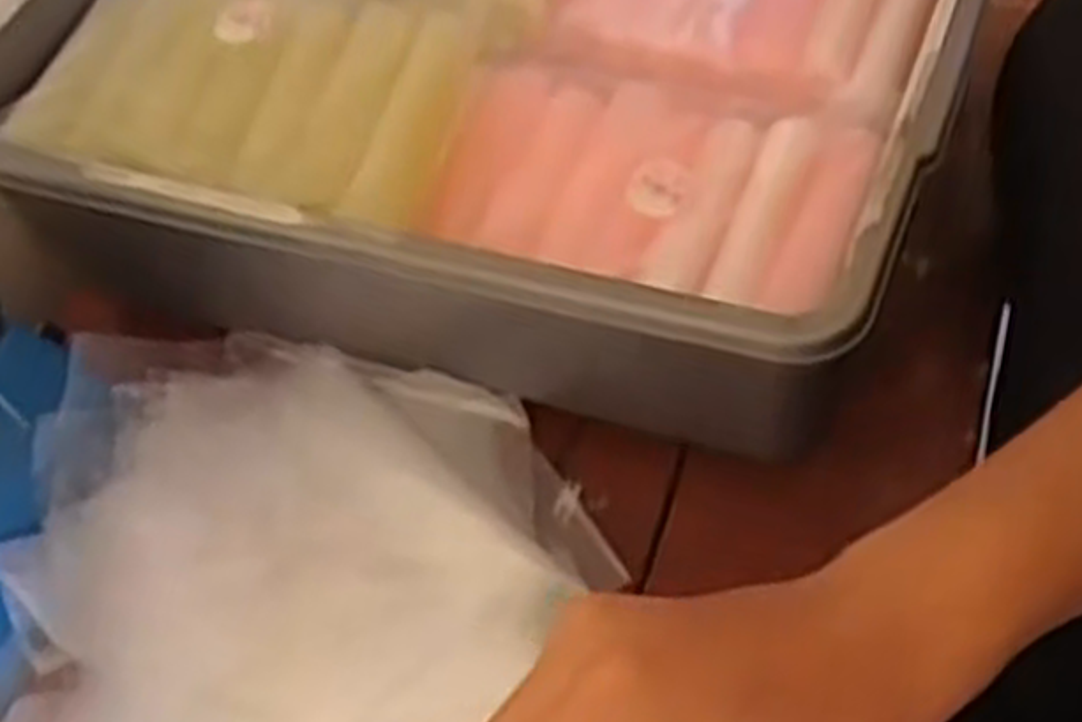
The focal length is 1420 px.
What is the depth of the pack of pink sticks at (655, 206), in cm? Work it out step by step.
Opposite edges: (463, 129), (861, 215)
Actual size ~ 15.4 cm
Apparent size = sqrt((861 - 463)**2 + (215 - 129)**2) = 407 px
Distance = focal length * actual size / apparent size = 1420 * 15.4 / 407 = 53.7 cm
